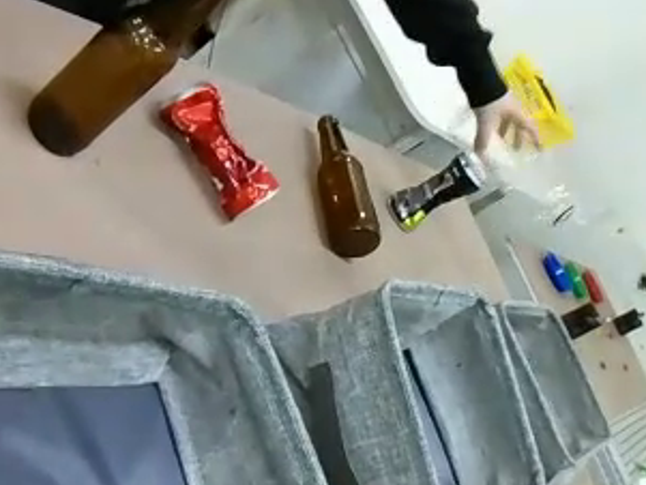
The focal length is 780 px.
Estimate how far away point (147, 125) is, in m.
0.65
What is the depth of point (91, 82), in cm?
49.3
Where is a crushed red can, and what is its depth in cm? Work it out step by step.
Location: (243, 179)
Edge pixels: (182, 93), (255, 204)
Size in the image = sqrt((255 - 182)^2 + (204 - 93)^2) = 133 px
Real size ≈ 11.7 cm
Depth = focal length * real size / size in the image = 780 * 11.7 / 133 = 68.6 cm
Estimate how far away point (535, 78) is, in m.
2.30
